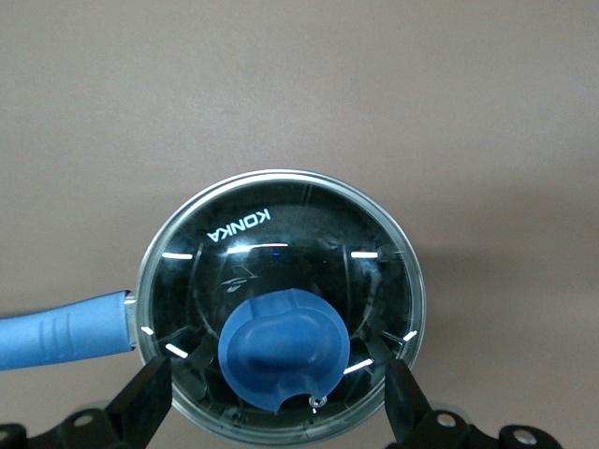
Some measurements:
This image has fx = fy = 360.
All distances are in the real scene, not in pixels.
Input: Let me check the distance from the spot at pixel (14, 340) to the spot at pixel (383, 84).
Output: 303 mm
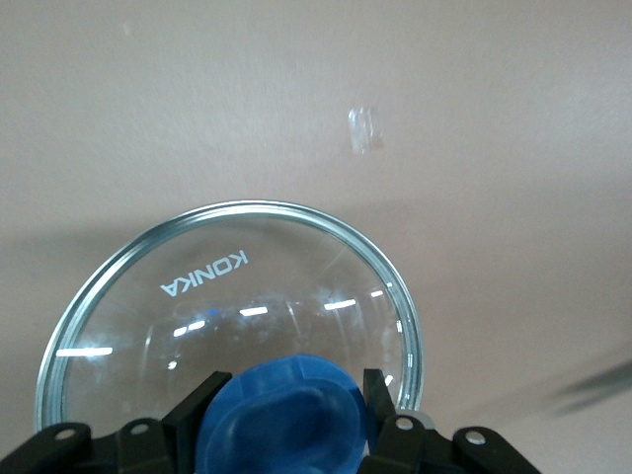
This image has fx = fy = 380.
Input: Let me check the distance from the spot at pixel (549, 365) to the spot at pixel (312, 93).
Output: 314 mm
